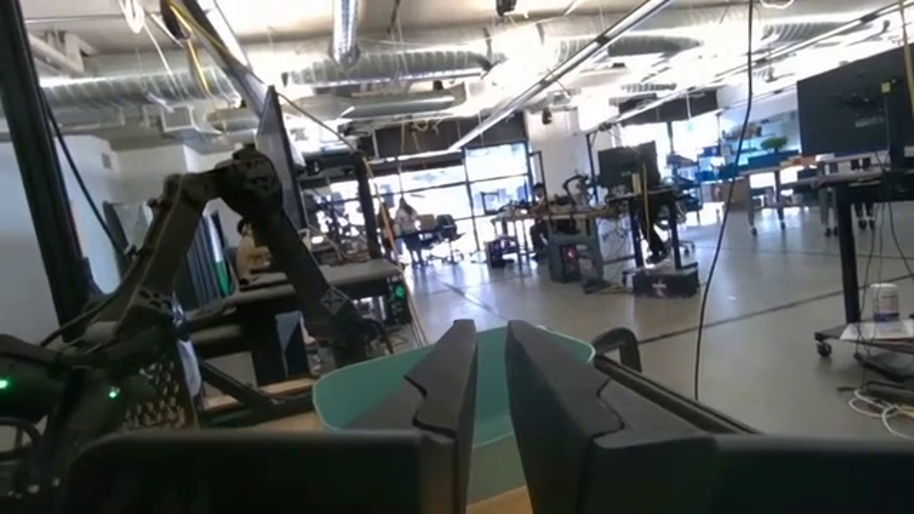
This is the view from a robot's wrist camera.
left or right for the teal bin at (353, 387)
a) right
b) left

b

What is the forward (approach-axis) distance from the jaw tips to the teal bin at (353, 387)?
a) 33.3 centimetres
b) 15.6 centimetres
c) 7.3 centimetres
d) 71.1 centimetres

a

